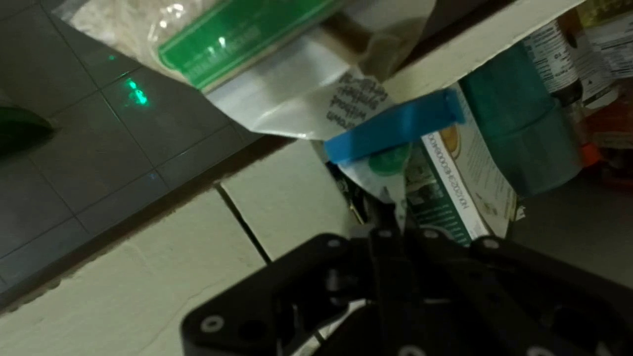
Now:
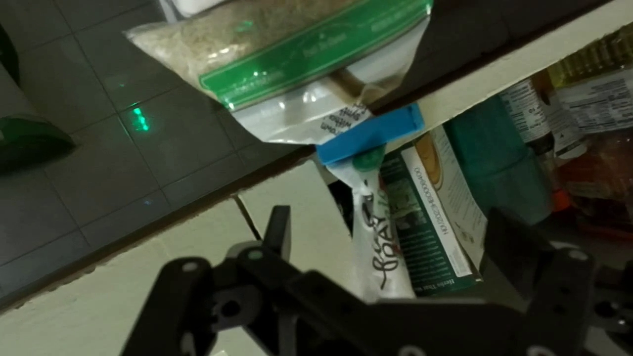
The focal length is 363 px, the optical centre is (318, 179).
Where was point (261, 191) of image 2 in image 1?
[248, 176]
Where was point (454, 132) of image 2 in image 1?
[469, 87]
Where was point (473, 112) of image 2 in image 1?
[490, 63]
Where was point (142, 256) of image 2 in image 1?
[114, 263]
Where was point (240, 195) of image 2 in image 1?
[223, 183]
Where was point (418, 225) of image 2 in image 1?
[434, 199]
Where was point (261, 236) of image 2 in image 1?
[252, 229]
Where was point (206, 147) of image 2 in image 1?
[199, 121]
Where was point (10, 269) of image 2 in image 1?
[10, 261]
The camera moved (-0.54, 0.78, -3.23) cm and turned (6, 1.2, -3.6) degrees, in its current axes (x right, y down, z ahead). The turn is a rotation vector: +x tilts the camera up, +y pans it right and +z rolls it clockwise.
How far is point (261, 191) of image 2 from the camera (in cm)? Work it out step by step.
In image 1: (248, 176)
Lens distortion: small
With the camera's turn undone = (248, 176) rotated by (-6, -1.2, 3.6) degrees = (239, 209)
Parallax in x = 239 − 261 = -22 px
Pixels from centre = 239 − 318 = -79 px
Depth = (focal length × move right − pixels from centre × move ahead) / parallax = (363 × (-0.54) − (-79) × (-3.23)) / (-22) = (-196.02 − 255.17) / (-22) = -451.19 / (-22) = 20.5 cm
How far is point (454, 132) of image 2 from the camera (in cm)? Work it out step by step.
In image 1: (469, 87)
Lens distortion: small
With the camera's turn undone = (469, 87) rotated by (-6, -1.2, 3.6) degrees = (462, 136)
Parallax in x = 462 − 454 = 8 px, too small to triangulate
Depth ≈ 37.0 cm
